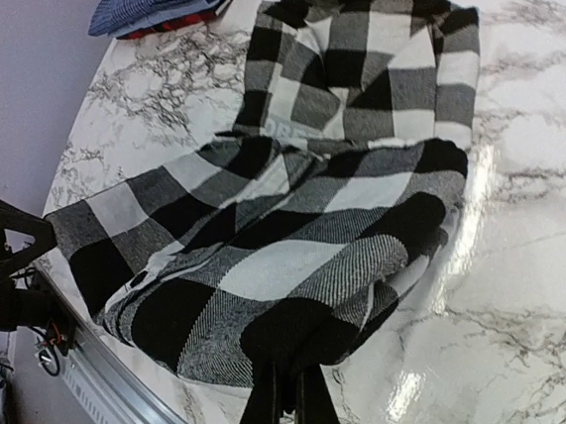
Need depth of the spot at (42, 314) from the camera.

437 millimeters

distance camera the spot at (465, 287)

210 millimeters

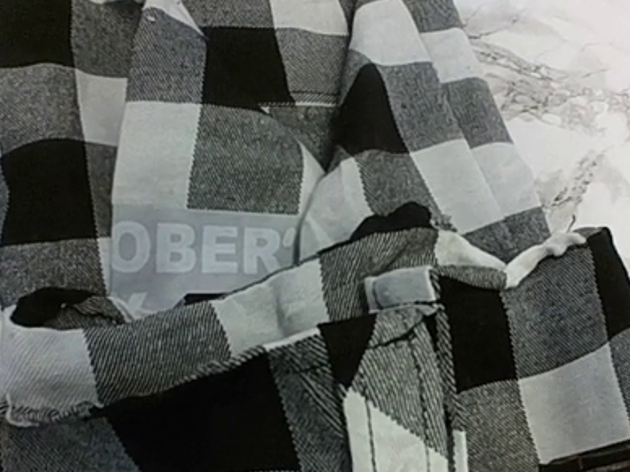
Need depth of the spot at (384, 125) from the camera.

207 millimeters

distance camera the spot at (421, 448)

115 millimeters

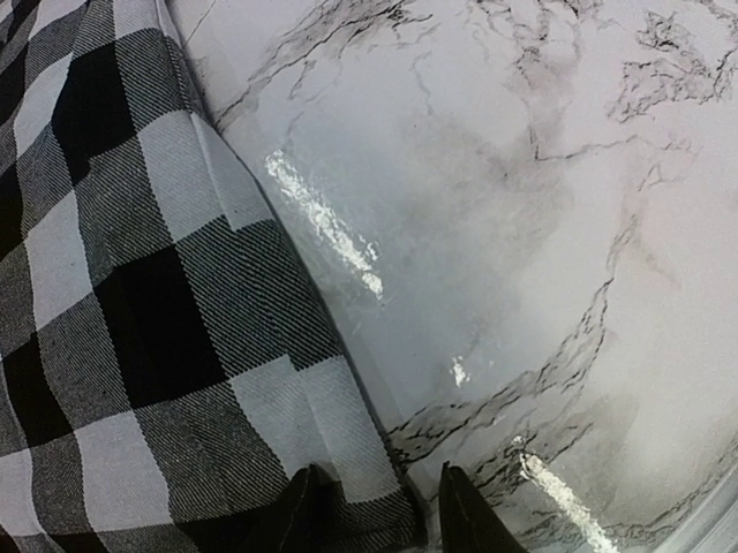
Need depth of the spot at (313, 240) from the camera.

104 millimeters

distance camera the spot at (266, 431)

94 millimeters

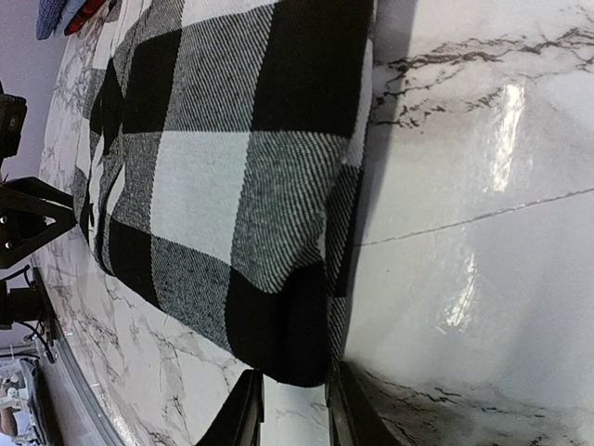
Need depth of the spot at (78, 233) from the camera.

277 millimeters

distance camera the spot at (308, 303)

86 millimeters

